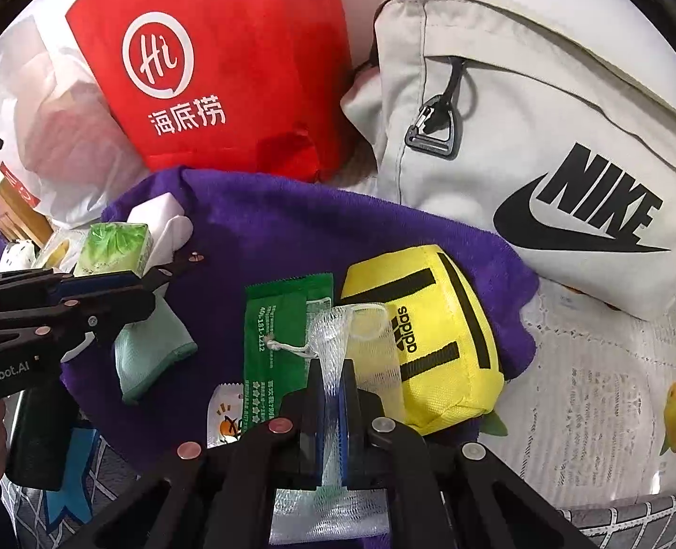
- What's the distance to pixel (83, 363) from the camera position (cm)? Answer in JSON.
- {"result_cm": 14.5}
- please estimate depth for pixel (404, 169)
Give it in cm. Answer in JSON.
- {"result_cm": 17.1}
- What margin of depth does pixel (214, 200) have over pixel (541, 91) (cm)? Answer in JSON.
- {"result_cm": 13.5}
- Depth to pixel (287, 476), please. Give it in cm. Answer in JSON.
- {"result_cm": 6.2}
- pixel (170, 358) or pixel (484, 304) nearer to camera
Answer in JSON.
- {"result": "pixel (484, 304)"}
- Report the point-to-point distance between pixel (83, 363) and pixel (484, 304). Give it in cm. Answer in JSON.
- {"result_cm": 26.5}
